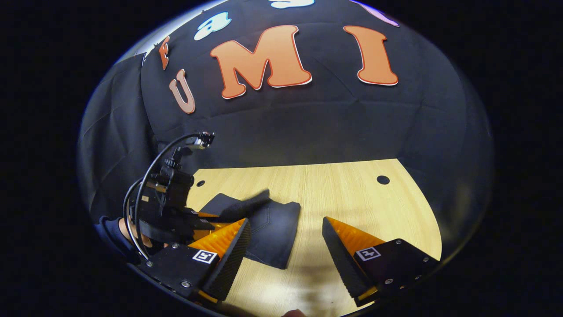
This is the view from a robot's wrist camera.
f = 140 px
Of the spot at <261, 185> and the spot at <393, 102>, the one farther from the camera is the spot at <261, 185>.
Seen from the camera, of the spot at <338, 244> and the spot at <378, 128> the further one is the spot at <378, 128>.
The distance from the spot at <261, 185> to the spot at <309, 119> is 0.343 meters.
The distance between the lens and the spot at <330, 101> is 0.407 meters.
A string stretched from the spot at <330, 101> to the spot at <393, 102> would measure 0.245 meters.
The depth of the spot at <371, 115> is 0.400 meters.
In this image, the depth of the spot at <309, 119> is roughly 0.471 meters.
